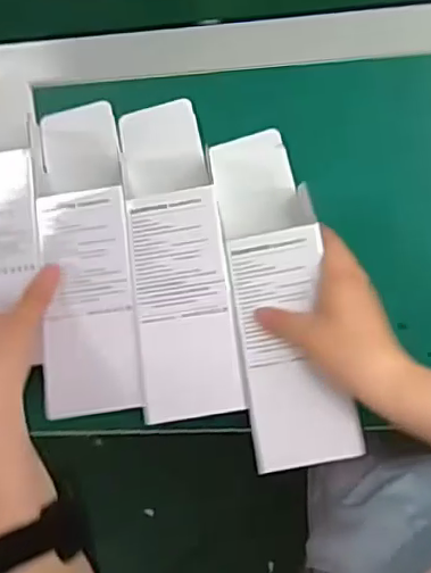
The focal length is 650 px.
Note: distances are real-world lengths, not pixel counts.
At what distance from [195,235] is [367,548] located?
0.252 m

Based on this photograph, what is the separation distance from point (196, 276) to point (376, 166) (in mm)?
215

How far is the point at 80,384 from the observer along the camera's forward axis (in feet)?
1.646

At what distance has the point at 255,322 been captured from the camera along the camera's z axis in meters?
0.472

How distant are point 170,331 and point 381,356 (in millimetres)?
158

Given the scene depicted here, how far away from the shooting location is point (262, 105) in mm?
565

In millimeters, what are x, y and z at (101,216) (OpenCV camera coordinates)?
(-85, -54, 502)

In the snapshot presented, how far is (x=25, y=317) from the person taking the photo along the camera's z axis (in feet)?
1.608

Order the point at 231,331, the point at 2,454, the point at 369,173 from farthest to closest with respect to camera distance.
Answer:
1. the point at 369,173
2. the point at 231,331
3. the point at 2,454

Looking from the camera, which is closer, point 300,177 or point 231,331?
point 231,331

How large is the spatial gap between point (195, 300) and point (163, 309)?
0.080 ft

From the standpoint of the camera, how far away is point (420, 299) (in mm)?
585

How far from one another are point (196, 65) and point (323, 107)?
0.301m

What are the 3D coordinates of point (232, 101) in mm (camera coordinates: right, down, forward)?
(14, -163, 556)

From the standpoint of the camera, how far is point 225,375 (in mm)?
480

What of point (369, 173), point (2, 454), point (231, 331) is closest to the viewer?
point (2, 454)

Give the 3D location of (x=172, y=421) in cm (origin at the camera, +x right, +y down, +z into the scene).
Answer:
(-2.8, 9.2, 48.9)

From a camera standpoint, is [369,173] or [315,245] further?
[369,173]

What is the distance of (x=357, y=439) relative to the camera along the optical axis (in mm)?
458

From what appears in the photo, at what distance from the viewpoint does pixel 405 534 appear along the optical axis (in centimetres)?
46.9

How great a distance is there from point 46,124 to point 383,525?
424mm

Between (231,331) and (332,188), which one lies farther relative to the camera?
(332,188)

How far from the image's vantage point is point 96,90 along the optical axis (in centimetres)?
56.2
